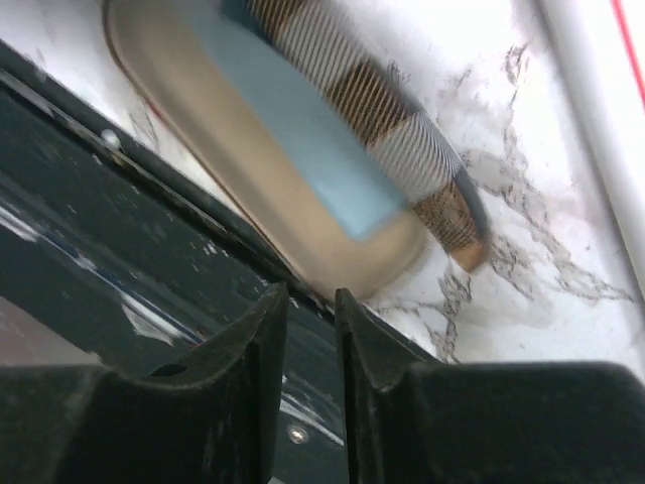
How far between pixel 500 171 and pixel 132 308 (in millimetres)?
209

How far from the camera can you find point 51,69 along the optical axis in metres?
0.187

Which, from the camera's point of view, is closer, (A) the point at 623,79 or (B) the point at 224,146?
(A) the point at 623,79

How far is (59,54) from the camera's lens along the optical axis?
18.4cm

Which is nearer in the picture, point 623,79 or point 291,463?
point 623,79

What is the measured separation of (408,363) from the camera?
0.256 feet

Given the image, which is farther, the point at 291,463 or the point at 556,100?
the point at 291,463

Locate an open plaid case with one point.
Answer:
[393, 131]

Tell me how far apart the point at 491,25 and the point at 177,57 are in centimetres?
13.0

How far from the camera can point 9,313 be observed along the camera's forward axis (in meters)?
0.251

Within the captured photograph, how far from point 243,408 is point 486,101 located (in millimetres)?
142

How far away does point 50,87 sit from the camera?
0.191 m

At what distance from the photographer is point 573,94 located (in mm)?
138

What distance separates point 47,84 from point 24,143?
0.122 ft

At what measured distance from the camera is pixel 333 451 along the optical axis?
0.242 meters

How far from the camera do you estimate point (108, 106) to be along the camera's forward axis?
0.619ft

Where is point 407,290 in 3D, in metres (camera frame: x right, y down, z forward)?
(0.040, 0.023, 0.194)

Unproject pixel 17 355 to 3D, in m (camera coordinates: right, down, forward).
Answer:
(-0.210, 0.075, 0.266)
